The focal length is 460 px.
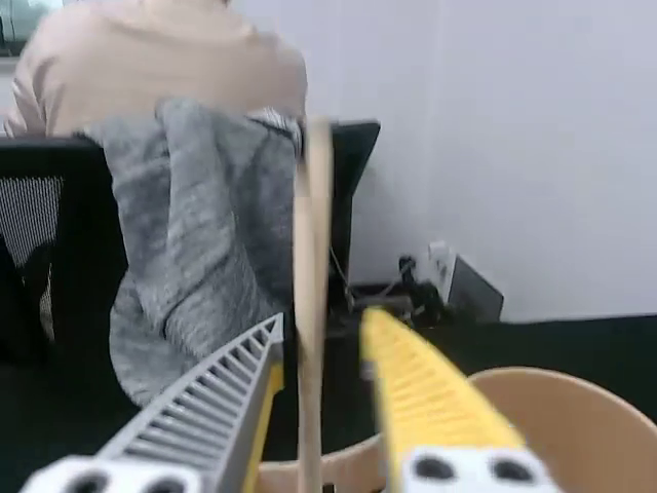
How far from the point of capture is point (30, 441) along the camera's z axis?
382mm

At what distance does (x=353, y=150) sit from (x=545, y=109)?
71.3 cm

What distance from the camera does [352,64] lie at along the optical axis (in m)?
1.696

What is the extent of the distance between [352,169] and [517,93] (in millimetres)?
769

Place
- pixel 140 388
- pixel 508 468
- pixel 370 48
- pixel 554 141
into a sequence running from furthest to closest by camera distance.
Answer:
pixel 370 48 → pixel 554 141 → pixel 140 388 → pixel 508 468

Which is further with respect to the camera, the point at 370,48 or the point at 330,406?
the point at 370,48

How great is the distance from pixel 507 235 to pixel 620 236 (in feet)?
1.238

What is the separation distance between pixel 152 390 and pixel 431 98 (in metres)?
1.535

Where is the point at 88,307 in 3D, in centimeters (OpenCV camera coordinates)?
(-25.6, 6.5, 49.9)

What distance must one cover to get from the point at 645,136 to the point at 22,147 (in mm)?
961

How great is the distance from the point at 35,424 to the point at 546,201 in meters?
1.090

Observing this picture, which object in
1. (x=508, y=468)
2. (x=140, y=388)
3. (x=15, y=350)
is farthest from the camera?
(x=15, y=350)

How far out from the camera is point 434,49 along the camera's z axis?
1.609 meters

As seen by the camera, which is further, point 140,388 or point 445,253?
point 445,253

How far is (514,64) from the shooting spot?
1180mm

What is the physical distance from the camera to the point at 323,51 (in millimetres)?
1701

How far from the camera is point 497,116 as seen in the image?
1272mm

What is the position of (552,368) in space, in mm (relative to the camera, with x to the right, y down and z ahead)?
(240, 129, 495)

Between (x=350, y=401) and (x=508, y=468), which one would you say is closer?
(x=508, y=468)

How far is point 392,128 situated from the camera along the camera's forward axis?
1.739 m

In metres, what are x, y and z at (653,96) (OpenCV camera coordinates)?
(0.581, -0.268, 0.824)

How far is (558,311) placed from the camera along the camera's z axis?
1125 mm

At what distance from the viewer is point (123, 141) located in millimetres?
417
